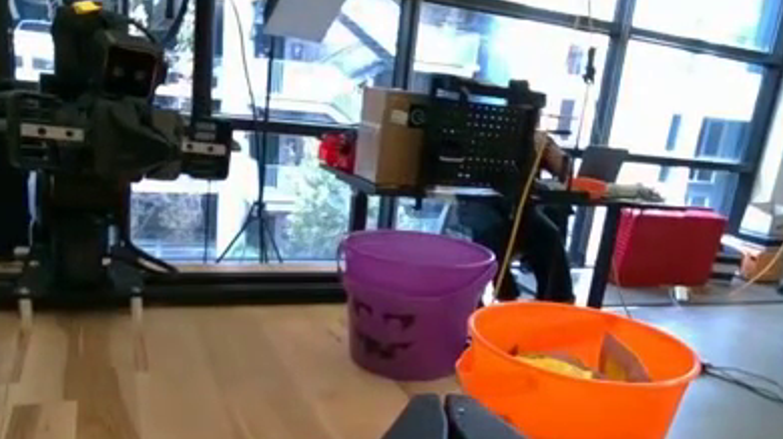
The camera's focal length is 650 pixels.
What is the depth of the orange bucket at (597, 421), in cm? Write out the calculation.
Real size ≈ 12.5 cm
Edges: (471, 337), (667, 430)
Size in the image = √((667 - 471)² + (430 - 337)²) = 217 px
Distance = focal length × real size / size in the image = 650 × 12.5 / 217 = 37.4 cm
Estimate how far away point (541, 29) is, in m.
4.07
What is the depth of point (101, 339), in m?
0.62
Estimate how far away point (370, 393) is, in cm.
57.7
